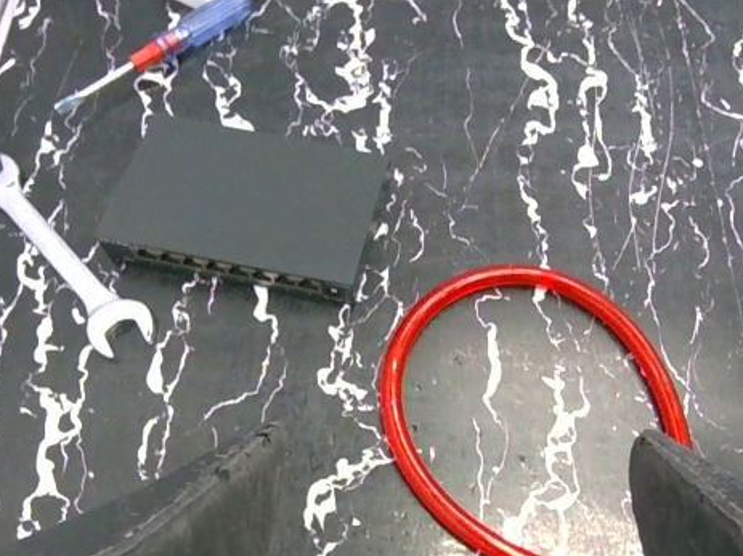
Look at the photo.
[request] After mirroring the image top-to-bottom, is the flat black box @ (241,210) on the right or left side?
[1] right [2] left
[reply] [2]
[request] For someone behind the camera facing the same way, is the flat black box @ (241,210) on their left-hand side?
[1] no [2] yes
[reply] [2]
